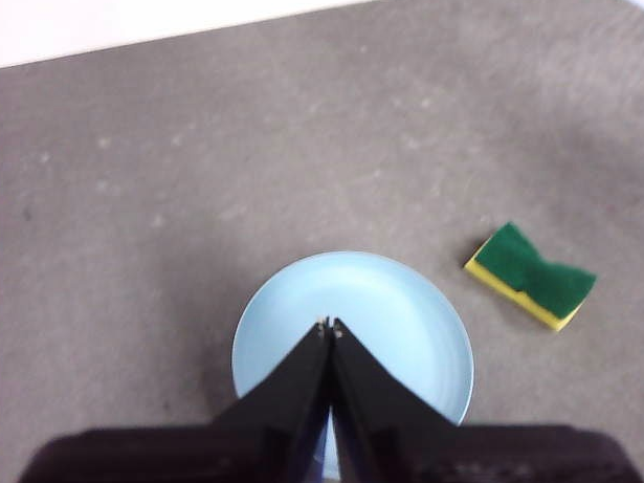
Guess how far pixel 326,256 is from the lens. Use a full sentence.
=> Pixel 326,256 appears at a camera distance of 0.466 meters.
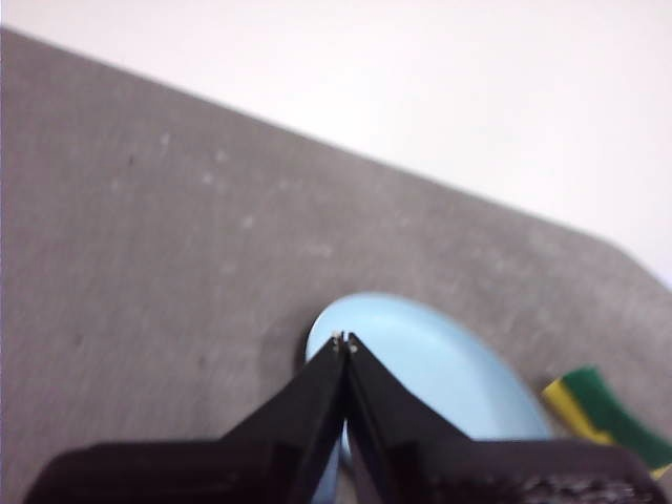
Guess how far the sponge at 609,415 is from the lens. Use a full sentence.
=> The sponge at 609,415 appears at a camera distance of 0.418 meters.
